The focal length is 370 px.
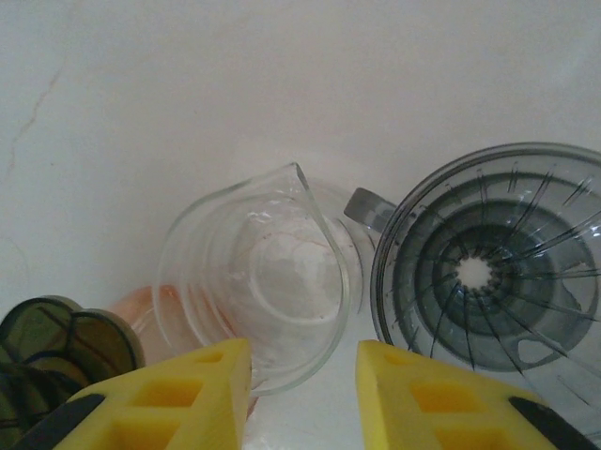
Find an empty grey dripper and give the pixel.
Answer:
[488,282]

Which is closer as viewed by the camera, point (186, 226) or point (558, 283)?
point (558, 283)

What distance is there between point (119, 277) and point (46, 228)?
7.5cm

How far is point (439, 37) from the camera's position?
0.699 ft

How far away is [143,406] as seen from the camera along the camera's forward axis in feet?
0.203

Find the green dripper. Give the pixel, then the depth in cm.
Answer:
(56,347), 15.8 cm

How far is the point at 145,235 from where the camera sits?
0.256 m

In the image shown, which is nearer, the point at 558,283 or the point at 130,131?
the point at 558,283

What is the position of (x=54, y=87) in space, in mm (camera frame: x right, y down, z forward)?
(-187, -106, 280)

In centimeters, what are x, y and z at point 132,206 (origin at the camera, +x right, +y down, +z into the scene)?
(-11.7, -1.3, 25.9)

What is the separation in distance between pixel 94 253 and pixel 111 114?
10.2 cm

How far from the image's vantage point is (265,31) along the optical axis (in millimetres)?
239

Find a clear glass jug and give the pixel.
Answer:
(254, 282)

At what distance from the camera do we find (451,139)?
0.210m

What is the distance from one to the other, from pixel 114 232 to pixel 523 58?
0.281 m

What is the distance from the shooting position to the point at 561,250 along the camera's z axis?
152mm

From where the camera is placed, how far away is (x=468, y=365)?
0.152 metres

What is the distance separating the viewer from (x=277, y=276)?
0.232 m

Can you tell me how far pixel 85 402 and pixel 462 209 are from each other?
142 millimetres

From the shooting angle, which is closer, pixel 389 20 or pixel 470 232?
pixel 470 232
